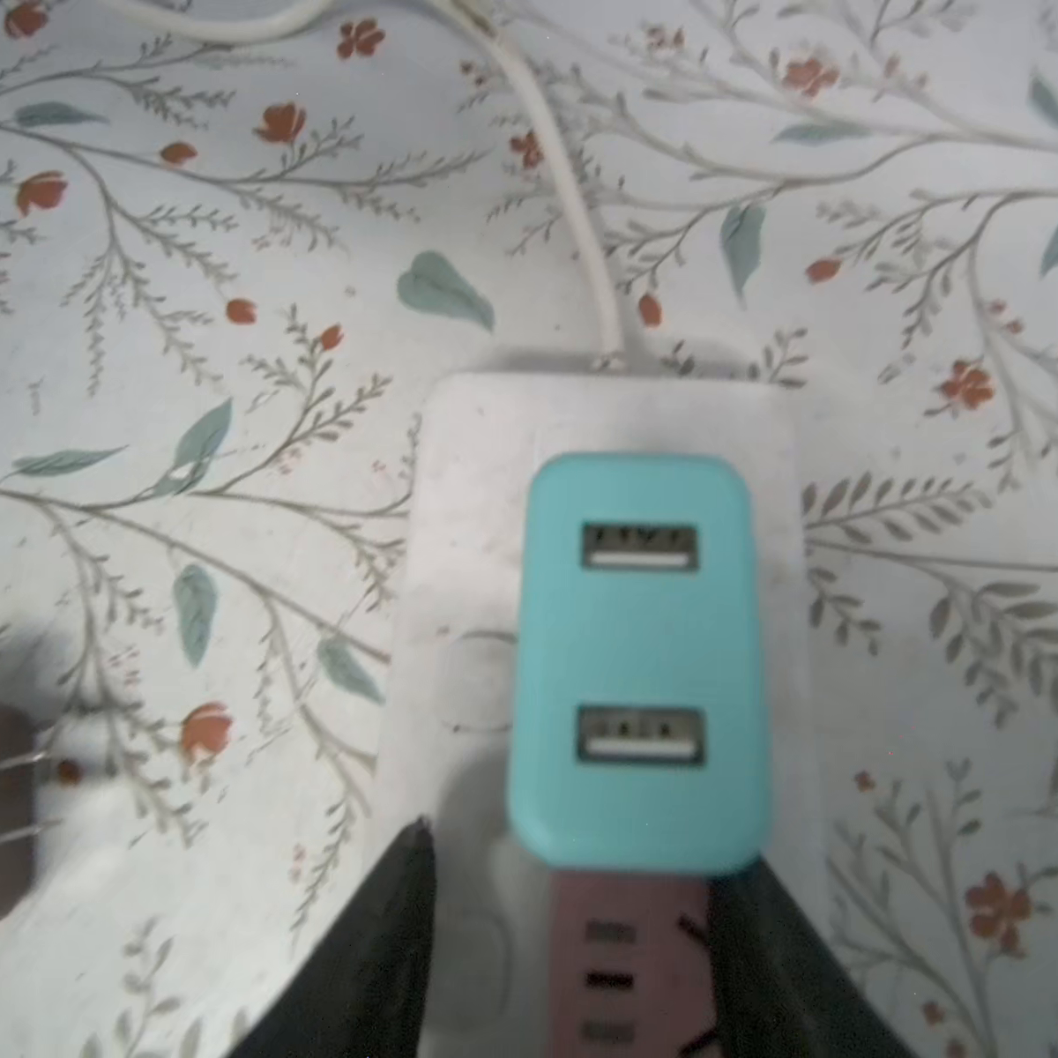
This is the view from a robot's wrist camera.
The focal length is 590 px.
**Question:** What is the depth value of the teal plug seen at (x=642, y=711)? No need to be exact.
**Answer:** The camera is 0.06 m from the teal plug seen at (x=642, y=711).

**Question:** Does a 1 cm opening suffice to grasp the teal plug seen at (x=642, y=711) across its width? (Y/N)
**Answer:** N

